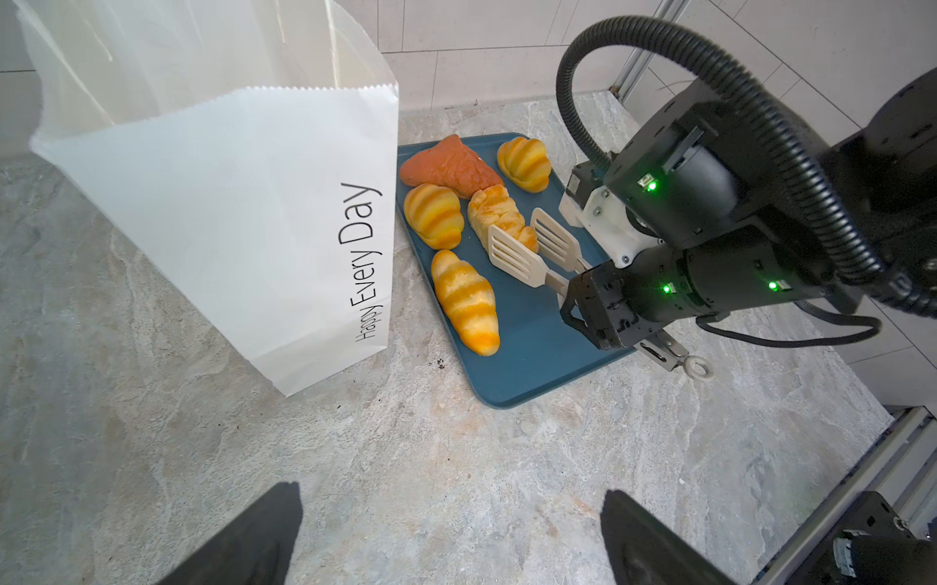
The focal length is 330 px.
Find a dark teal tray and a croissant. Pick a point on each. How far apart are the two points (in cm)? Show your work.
Dark teal tray: at (544, 356), depth ≈ 40.2 cm
Croissant: at (463, 289), depth ≈ 38.0 cm
Offset across the image ≈ 12.6 cm
Depth offset = 40.2 − 38.0 = 2.2 cm
Total distance = √(offset across the image² + depth offset²) = √(12.6² + 2.2²) = 12.8 cm
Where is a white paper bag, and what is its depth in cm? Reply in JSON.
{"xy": [219, 125], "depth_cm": 11.0}
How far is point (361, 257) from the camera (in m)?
0.21
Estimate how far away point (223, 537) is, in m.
0.07
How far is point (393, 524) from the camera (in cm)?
30.0
